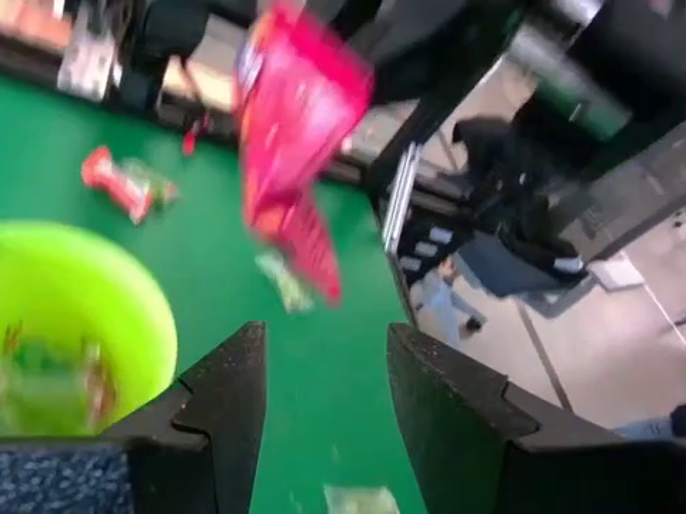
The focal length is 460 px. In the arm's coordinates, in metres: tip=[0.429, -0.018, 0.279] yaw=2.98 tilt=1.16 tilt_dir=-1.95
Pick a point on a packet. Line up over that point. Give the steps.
Packet: at (290, 130)
Spot straight below the gripper: below the picture
Gap right in the picture ≈ -0.023 m
Gap up in the picture ≈ 0.040 m
Picture right, in the arm's axes = (cos(yaw), sin(yaw)) = (cos(2.98), sin(2.98)) = (-0.987, 0.161)
Picture up, in the arm's axes = (-sin(yaw), cos(yaw)) = (-0.161, -0.987)
Move = gap right × picture right + gap up × picture up = -0.023 × (-0.987, 0.161) + 0.040 × (-0.161, -0.987) = (0.016, -0.043) m
Target = tip + move = (0.429, -0.018) + (0.016, -0.043) = (0.445, -0.061) m
Distance to move = √(0.016² + (-0.043)²) = 0.046 m
Already lined up (within 0.02 m)? 0.046 ≥ 0.02, so no
